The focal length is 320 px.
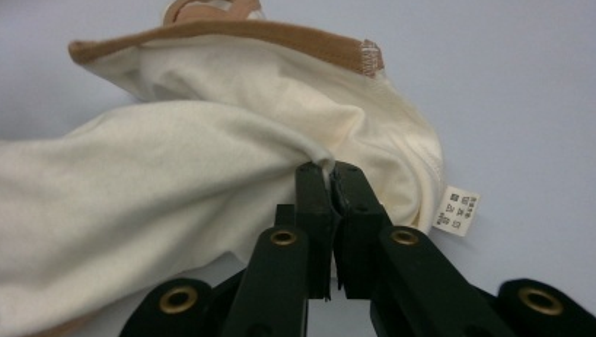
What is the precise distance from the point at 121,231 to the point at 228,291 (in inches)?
1.89

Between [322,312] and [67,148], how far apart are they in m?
0.10

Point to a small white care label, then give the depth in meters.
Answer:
(456, 210), 0.131 meters

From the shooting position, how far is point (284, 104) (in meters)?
0.14

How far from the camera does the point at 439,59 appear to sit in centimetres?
21.1

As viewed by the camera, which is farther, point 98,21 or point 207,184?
point 98,21

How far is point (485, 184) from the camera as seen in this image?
15.9cm

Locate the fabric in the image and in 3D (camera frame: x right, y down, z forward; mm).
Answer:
(322, 152), at (8, -5, 108)

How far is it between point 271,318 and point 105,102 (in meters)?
0.19

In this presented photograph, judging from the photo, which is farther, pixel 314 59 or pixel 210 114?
pixel 314 59

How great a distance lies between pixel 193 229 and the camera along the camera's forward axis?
10.8 cm

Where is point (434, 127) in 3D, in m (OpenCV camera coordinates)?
(0.078, -0.023, 0.179)

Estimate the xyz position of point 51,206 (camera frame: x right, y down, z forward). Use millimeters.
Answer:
(-70, 11, 89)

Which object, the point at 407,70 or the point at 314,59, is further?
the point at 407,70

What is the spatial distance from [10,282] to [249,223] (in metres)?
0.07

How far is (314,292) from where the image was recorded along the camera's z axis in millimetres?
80

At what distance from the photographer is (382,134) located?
0.13 metres

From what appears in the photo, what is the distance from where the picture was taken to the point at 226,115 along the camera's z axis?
103mm

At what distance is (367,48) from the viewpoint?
152 millimetres

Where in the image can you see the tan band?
(232, 31)
